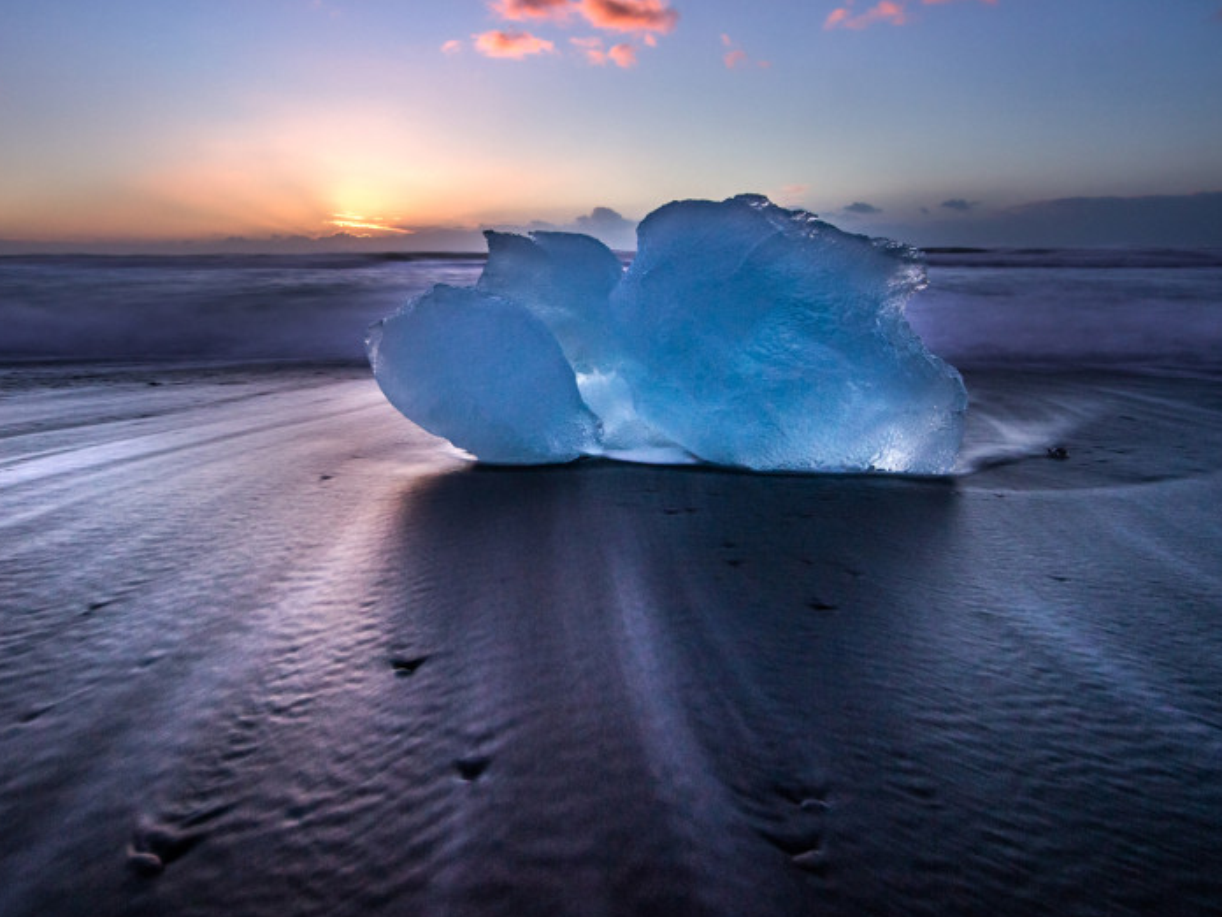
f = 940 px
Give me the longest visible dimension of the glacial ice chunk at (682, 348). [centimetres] Maybe 85.0 centimetres.
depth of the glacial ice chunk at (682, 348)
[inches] It's about 53.8 inches away.
